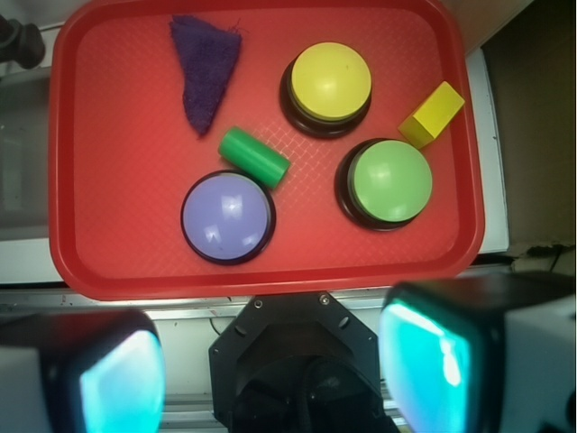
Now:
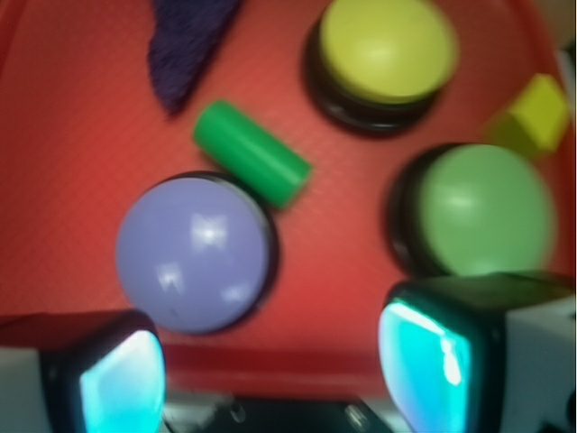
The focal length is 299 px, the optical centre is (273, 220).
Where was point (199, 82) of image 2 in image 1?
[216, 112]
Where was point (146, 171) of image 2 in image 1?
[189, 172]
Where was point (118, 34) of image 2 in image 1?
[157, 82]
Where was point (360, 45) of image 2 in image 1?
[313, 87]
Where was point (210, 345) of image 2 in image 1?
[239, 273]
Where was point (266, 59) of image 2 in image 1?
[257, 93]
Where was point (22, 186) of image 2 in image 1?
[107, 188]
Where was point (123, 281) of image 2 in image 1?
[189, 236]
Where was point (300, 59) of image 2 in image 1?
[279, 91]
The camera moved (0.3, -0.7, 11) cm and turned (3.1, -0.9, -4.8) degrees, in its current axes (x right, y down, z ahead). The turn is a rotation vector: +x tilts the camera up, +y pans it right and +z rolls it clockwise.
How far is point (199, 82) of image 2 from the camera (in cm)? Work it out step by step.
Same point in image 1: (216, 112)
Lens distortion: small
Corrected for the turn = (216, 112) rotated by (-3.1, 0.9, 4.8) degrees = (230, 126)
Shift in y = 126 - 82 = 44 px
Pixels from centre = 126 - 220 = -94 px
Depth = (focal length * move down - pixels from centre * move ahead) / shift = (299 * (-0.7) - (-94) * 11) / 44 = (-209.3 - (-1034)) / 44 = 824.7 / 44 = 18.7 cm
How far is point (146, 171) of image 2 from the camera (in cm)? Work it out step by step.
Same point in image 1: (189, 172)
Lens distortion: small
Corrected for the turn = (189, 172) rotated by (-3.1, 0.9, 4.8) degrees = (198, 182)
Shift in x = 198 - 146 = 52 px
Pixels from centre = 198 - 273 = -75 px
Depth = (focal length * move right - pixels from centre * move ahead) / shift = (299 * 0.3 - (-75) * 11) / 52 = (89.7 - (-825)) / 52 = 914.7 / 52 = 17.6 cm
